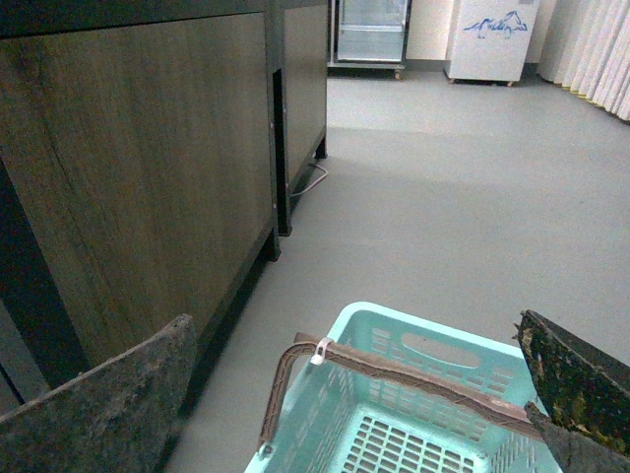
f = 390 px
The handle at pixel (499, 413) lies to the gripper's right.
Along where the gripper points, the separation between its tips and the handle at pixel (499, 413) is twelve centimetres.
